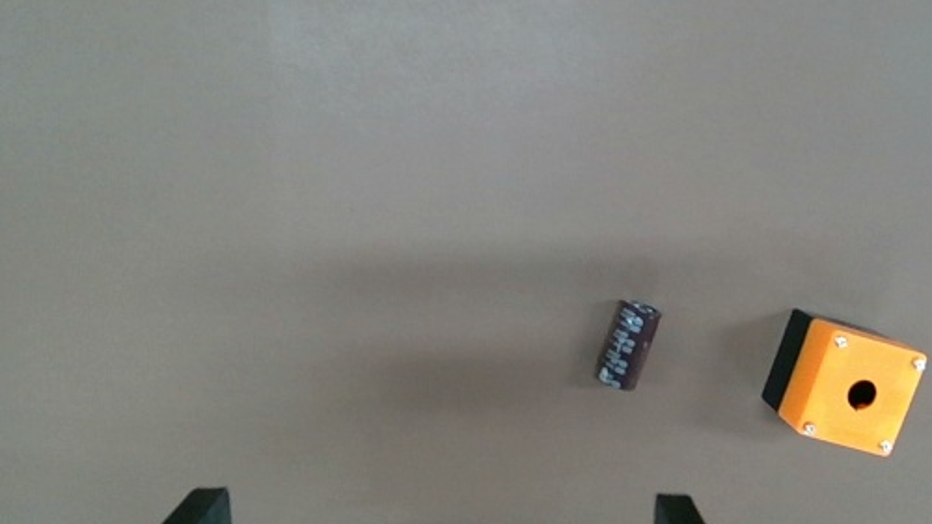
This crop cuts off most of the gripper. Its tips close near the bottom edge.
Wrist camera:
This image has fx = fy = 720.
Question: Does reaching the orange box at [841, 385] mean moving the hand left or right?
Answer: right

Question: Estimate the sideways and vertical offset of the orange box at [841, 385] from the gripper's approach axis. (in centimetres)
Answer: 25.1 cm to the right, 7.2 cm down

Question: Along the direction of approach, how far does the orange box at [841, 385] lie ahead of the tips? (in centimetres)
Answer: 32.1 cm

